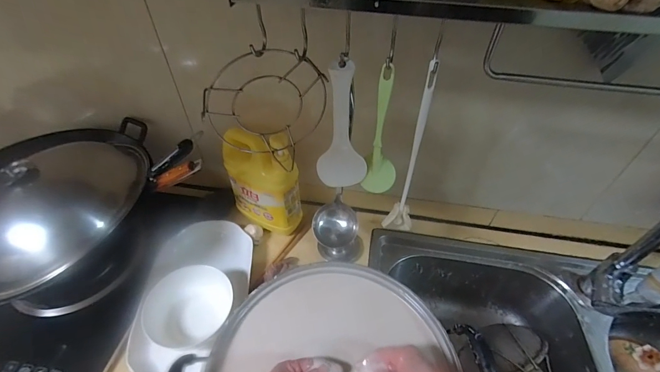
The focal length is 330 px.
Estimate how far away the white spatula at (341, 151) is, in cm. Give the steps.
Edges: (332, 62), (347, 187)
Real span parallel to the image plane ≈ 15.5 cm
Apparent span = √((347 - 332)² + (187 - 62)²) = 126 px
Depth = focal length · real span / apparent span = 330 · 15.5 / 126 = 40.6 cm
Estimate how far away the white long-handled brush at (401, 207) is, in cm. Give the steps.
Edges: (430, 61), (401, 230)
Real span parallel to the image plane ≈ 22.7 cm
Apparent span = √((430 - 401)² + (230 - 61)²) = 171 px
Depth = focal length · real span / apparent span = 330 · 22.7 / 171 = 43.8 cm
